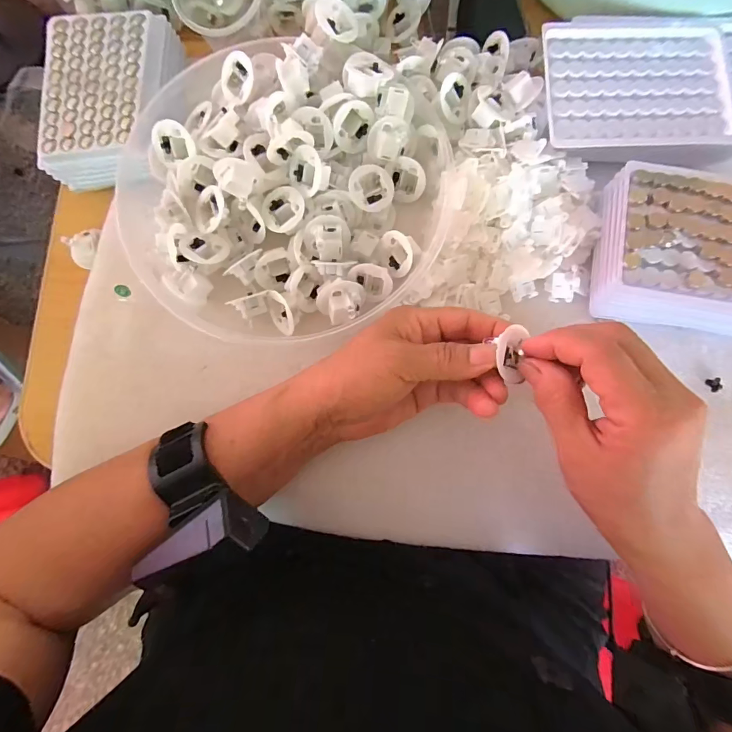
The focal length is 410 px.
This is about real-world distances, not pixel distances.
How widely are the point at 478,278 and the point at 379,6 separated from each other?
0.771 ft

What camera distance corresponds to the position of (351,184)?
0.943 feet

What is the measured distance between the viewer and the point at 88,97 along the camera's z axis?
12.06 inches

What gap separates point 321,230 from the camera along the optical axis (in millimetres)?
282

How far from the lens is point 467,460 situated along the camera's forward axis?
0.282 m

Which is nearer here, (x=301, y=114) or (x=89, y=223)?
(x=301, y=114)

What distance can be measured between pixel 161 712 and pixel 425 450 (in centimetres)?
24.0

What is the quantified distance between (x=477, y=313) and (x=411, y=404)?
7.1cm

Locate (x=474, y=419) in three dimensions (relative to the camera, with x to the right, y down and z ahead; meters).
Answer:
(0.075, 0.037, 0.281)

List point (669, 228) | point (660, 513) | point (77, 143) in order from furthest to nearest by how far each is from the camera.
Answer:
point (77, 143) > point (669, 228) > point (660, 513)

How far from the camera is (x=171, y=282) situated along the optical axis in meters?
0.283

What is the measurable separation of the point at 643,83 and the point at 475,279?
7.05 inches

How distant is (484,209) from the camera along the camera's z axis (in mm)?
288

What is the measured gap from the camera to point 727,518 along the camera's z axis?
274mm

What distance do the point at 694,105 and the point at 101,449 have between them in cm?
48.0

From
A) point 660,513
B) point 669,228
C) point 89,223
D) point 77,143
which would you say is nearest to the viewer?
point 660,513

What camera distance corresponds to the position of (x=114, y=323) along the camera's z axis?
0.299m

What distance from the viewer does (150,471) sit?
0.764 feet

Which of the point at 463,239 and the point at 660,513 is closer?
the point at 660,513

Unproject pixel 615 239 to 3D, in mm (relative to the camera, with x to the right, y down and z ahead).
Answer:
(170, -86, 276)

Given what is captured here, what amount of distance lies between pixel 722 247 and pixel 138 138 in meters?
0.404

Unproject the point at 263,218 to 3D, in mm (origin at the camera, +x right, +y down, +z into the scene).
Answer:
(-73, -104, 289)

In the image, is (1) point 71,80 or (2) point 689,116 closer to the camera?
(2) point 689,116
